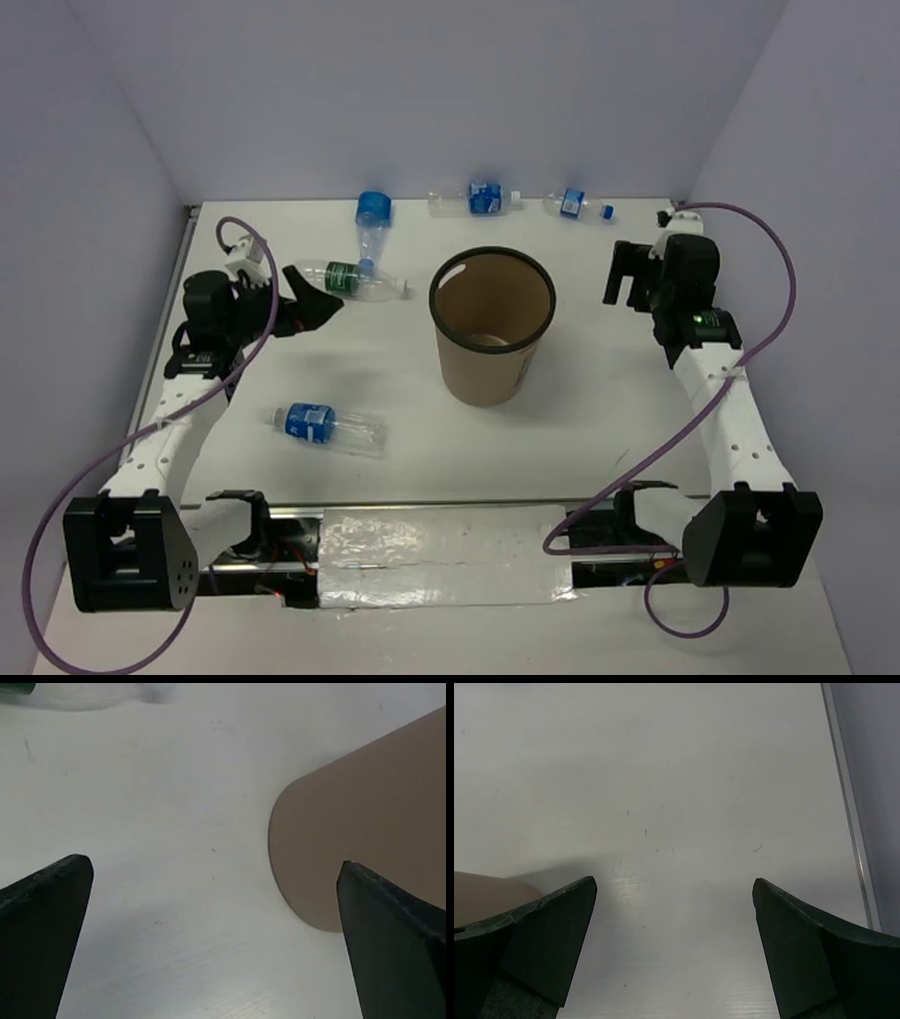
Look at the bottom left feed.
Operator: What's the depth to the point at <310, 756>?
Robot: The point at <310, 756> sits about 47.4 cm away.
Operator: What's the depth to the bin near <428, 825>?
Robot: The bin near <428, 825> sits about 28.1 cm away.
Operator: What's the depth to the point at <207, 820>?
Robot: The point at <207, 820> sits about 38.6 cm away.
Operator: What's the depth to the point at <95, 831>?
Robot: The point at <95, 831> sits about 32.8 cm away.
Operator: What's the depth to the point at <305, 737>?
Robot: The point at <305, 737> sits about 47.5 cm away.
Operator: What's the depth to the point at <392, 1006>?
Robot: The point at <392, 1006> sits about 10.1 cm away.
